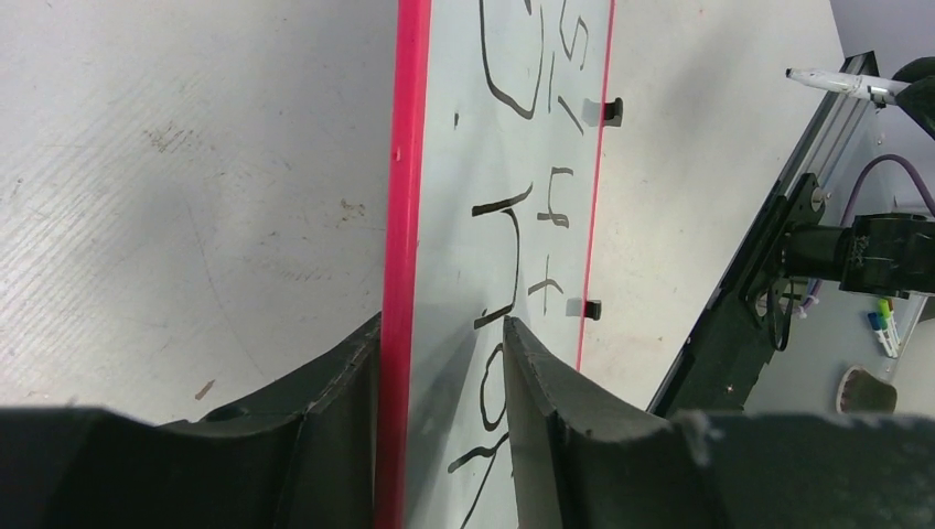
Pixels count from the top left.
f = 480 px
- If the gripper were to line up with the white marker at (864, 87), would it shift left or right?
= right
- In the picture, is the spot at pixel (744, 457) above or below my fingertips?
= below
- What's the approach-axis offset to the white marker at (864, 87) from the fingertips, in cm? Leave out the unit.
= 12.3
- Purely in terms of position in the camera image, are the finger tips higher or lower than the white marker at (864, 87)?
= lower
